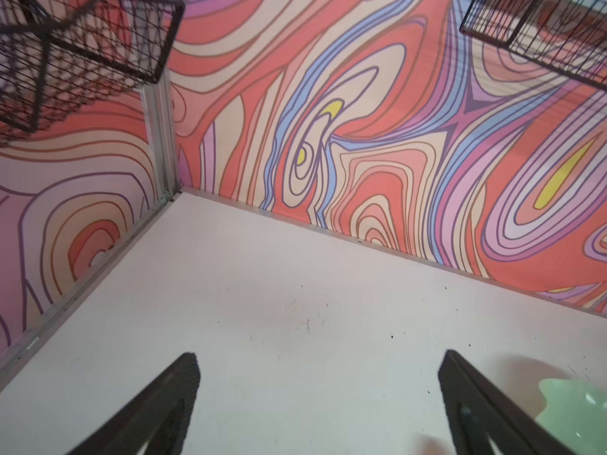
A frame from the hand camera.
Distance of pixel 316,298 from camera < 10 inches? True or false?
False
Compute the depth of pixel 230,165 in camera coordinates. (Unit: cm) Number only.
54.7
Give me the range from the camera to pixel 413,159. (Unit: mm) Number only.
477
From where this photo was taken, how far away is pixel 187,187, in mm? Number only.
594
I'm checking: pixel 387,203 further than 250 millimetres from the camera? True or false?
True
